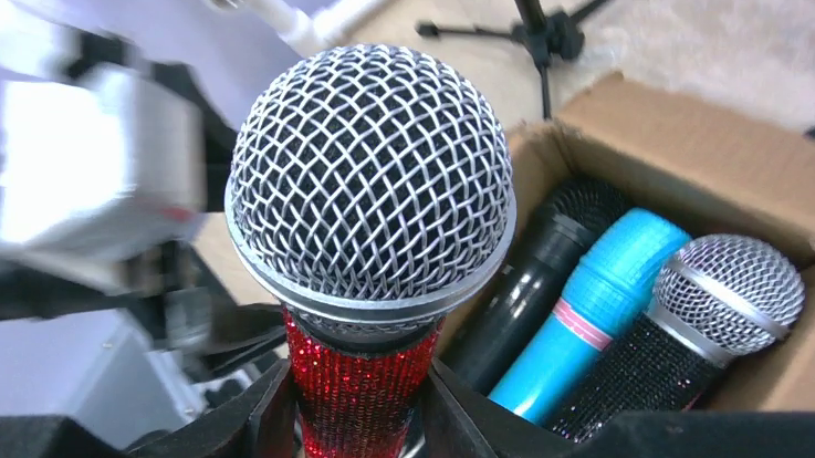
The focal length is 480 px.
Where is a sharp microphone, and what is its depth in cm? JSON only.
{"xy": [369, 194], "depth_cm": 6.8}
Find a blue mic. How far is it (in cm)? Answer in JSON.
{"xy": [607, 290], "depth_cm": 23.6}
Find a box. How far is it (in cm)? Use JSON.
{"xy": [718, 169], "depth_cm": 20.0}
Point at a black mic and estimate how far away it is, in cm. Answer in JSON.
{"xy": [581, 208], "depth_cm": 27.2}
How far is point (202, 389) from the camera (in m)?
0.483
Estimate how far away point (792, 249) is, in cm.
19.0
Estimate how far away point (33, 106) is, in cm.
12.6
